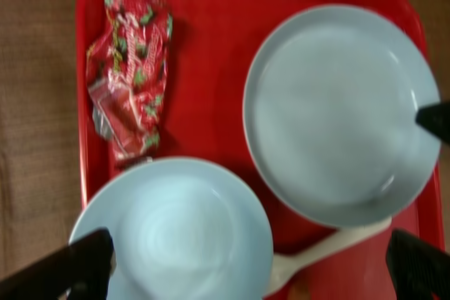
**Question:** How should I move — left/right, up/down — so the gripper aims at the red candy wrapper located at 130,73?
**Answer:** left: 8.7 cm / up: 2.9 cm

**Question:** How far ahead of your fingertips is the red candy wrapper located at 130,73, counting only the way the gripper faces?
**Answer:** around 13.1 cm

